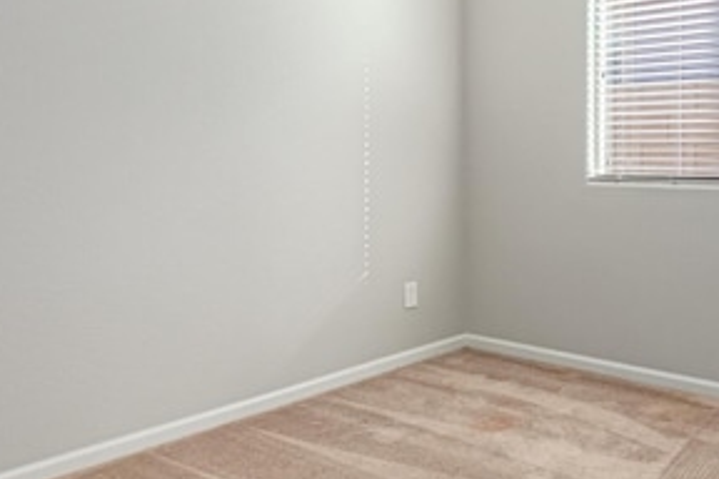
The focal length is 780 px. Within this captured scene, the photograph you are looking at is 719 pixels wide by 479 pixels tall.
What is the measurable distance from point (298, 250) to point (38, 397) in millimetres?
1042

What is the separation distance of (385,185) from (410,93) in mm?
464

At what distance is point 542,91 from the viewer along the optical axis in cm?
354

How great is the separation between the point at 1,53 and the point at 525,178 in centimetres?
218

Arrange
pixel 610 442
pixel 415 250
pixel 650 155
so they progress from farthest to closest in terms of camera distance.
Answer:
pixel 415 250, pixel 650 155, pixel 610 442

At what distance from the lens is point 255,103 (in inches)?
124

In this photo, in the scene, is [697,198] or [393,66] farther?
[393,66]

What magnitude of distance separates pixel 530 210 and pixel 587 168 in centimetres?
38

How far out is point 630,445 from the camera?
8.66 feet

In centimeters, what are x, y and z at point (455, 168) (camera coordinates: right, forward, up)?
(50, 394, 37)

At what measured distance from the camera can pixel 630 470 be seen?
245 cm

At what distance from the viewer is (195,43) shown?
2.95m

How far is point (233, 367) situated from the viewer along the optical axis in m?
3.19

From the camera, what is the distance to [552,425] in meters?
2.88

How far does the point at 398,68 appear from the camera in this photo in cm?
363

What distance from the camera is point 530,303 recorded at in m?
3.73

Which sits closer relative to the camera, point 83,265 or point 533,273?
point 83,265

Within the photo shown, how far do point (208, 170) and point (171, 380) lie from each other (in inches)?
29.8

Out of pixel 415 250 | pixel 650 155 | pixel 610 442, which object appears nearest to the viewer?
pixel 610 442

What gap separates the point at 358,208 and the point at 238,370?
0.84 m

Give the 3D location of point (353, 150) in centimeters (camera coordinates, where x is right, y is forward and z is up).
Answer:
(-1, 350, 40)

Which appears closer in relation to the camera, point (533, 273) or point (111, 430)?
point (111, 430)

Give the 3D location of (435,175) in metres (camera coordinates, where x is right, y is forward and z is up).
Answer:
(0.39, 3.85, 0.32)
